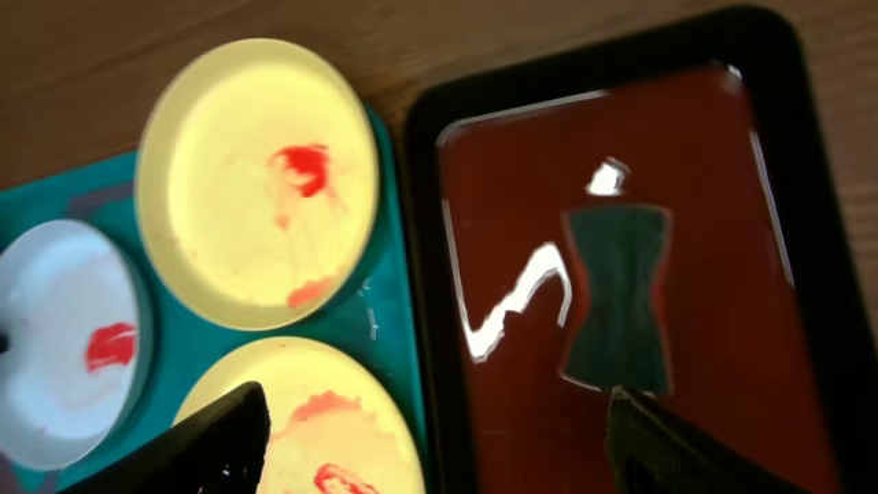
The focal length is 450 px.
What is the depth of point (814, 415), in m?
0.204
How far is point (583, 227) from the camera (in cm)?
22.4
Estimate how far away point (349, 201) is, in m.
0.281
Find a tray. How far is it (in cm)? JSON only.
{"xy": [364, 324], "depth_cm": 28.1}
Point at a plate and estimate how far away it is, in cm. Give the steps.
Pixel: (257, 179)
Edges: (257, 40), (257, 328)
Apparent size = 328 − 40 = 288 px
Real size ≈ 18.5 cm
Distance from the camera = focal length × real size ÷ apparent size = 450 × 18.5 ÷ 288 = 28.9 cm
